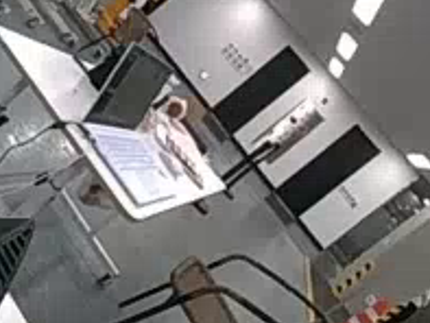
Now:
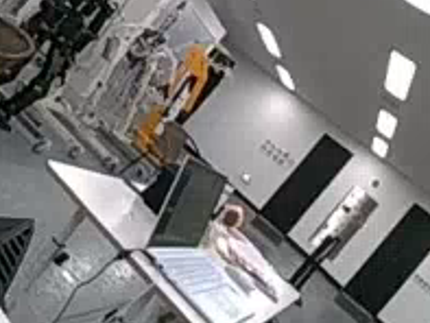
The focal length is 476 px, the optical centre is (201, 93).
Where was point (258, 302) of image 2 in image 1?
[183, 186]
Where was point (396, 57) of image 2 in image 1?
out of view
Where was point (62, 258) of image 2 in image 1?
[1, 120]
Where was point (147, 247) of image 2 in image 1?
[83, 122]
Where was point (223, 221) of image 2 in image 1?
[167, 111]
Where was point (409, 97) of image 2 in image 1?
[373, 24]
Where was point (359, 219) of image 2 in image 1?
[302, 130]
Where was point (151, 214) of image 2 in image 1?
[95, 93]
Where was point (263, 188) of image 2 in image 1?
[218, 88]
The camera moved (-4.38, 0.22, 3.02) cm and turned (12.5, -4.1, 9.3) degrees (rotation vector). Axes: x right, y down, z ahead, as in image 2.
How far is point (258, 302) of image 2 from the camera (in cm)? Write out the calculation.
Same point in image 1: (183, 186)
Lens distortion: small
With the camera's turn undone = (183, 186) rotated by (-12.5, 4.1, -9.3) degrees = (242, 299)
Parallax in x = 242 - 258 = -16 px
Pixels from centre = 242 - 201 = 41 px
Depth = (focal length * move right - pixels from centre * move ahead) / parallax = (476 * (-4.38) - 41 * 3.02) / (-16) = (-2084.88 - 123.82) / (-16) = -2208.7 / (-16) = 138.0 cm
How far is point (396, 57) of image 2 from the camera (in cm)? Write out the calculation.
Same point in image 1: out of view, so can't triangulate
Depth by eye ≈ 477.0 cm
